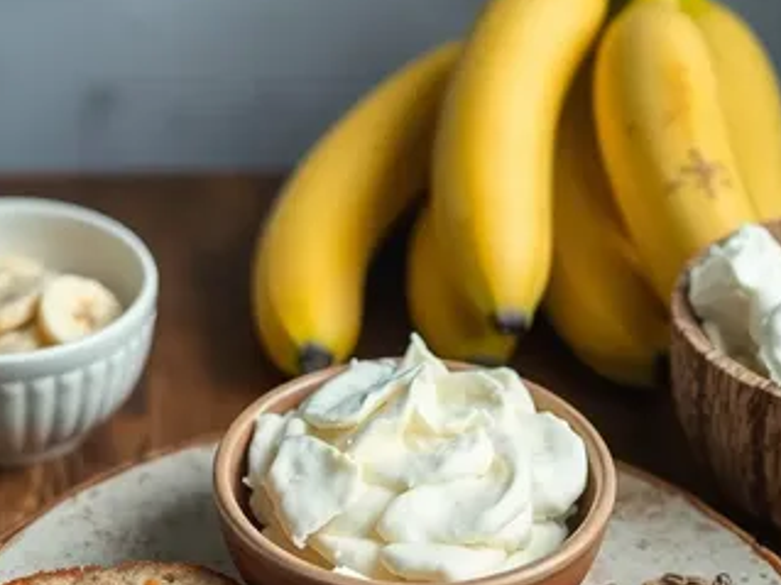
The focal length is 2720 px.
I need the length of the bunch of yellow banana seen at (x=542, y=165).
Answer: 206 mm
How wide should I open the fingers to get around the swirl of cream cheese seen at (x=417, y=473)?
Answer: 100 mm
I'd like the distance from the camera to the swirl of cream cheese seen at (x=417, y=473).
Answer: 797 mm
